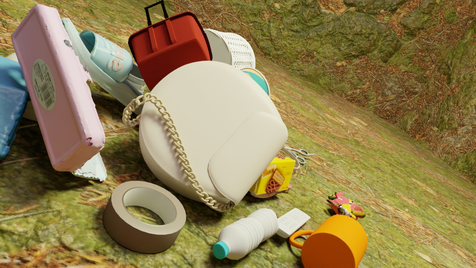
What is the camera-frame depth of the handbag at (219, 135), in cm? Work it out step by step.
Edge pixels: (135, 99), (250, 188)
True span across the view ≈ 22.6 cm
Apparent span = √((250 − 135)² + (188 − 99)²) = 145 px
Focal length ≈ 340 px
Depth = focal length × true span ÷ apparent span = 340 × 22.6 ÷ 145 = 53.0 cm
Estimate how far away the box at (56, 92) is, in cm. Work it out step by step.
Edge pixels: (34, 5), (102, 180)
True span across the view ≈ 23.7 cm
Apparent span = √((102 − 34)² + (180 − 5)²) = 188 px
Depth = focal length × true span ÷ apparent span = 340 × 23.7 ÷ 188 = 42.9 cm
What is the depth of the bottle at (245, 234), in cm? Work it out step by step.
Edge pixels: (213, 255), (275, 213)
True span across the view ≈ 10.2 cm
Apparent span = √((275 − 213)² + (255 − 213)²) = 75 px
Depth = focal length × true span ÷ apparent span = 340 × 10.2 ÷ 75 = 46.2 cm
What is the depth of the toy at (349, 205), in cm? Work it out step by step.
Edge pixels: (331, 194), (361, 218)
True span across the view ≈ 8.2 cm
Apparent span = √((361 − 331)² + (218 − 194)²) = 38 px
Depth = focal length × true span ÷ apparent span = 340 × 8.2 ÷ 38 = 73.4 cm
